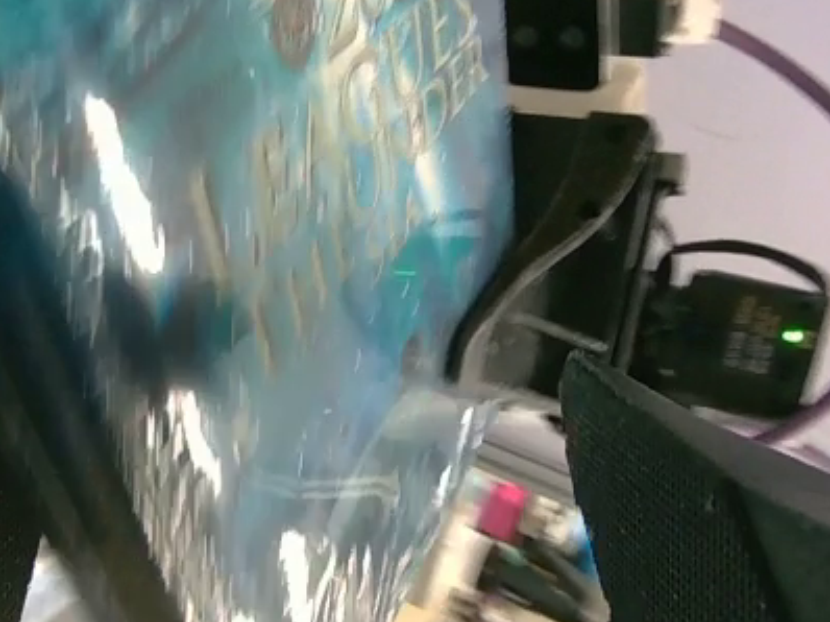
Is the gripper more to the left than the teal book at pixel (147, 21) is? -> No
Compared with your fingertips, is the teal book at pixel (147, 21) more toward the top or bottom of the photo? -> Top
